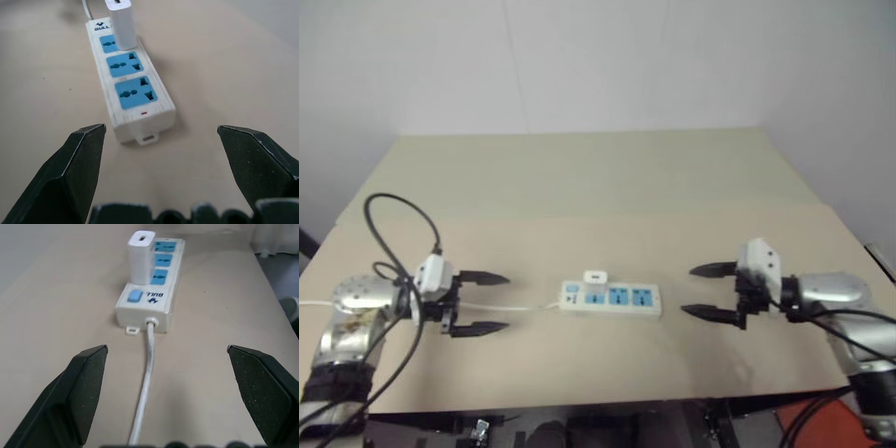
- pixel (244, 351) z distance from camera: 8.8 centimetres
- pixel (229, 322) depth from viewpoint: 20.5 centimetres
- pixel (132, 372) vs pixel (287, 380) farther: pixel (132, 372)
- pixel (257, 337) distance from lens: 19.1 centimetres
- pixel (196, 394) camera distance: 15.5 centimetres
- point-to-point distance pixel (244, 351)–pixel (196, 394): 7.9 centimetres
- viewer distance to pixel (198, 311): 21.8 centimetres
